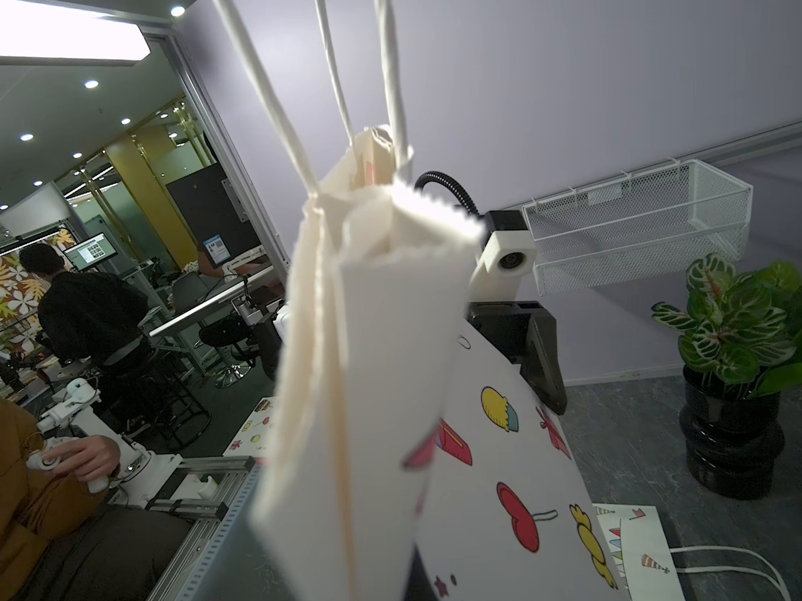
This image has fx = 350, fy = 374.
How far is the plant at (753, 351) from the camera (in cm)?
41.1
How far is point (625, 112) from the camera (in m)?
0.560
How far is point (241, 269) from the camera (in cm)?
98.2
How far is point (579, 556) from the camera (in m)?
0.075
